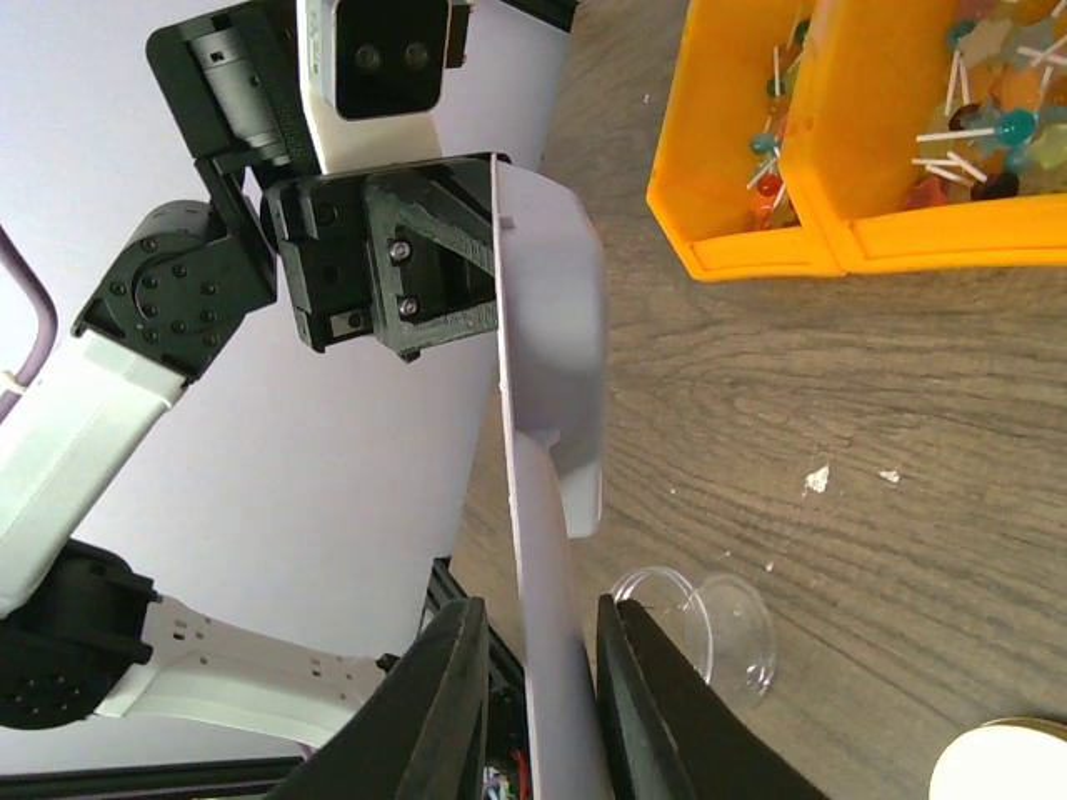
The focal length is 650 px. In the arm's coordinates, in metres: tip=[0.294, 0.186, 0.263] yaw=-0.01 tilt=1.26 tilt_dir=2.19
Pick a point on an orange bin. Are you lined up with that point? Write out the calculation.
Orange bin: at (869, 92)
Where the gripper would land, going straight down: (540, 634)
Offset right in the picture ~ -0.026 m (as if seen from straight overhead; perspective puts the point's pixel right of the landing spot)
Offset up in the picture ~ 0.254 m
Picture right, in the arm's axes = (cos(yaw), sin(yaw)) = (cos(-0.01), sin(-0.01)) = (1.000, -0.010)
Picture up, in the arm's axes = (-sin(yaw), cos(yaw)) = (0.010, 1.000)
Move = offset right * picture right + offset up * picture up = -0.026 * (1.000, -0.010) + 0.254 * (0.010, 1.000) = (-0.023, 0.254) m
Goal = tip + move = (0.294, 0.186) + (-0.023, 0.254) = (0.271, 0.440) m
Length of the move = sqrt((-0.023)**2 + 0.254**2) = 0.255 m
Lined up (within 0.02 m)? 0.255 >= 0.02, so no
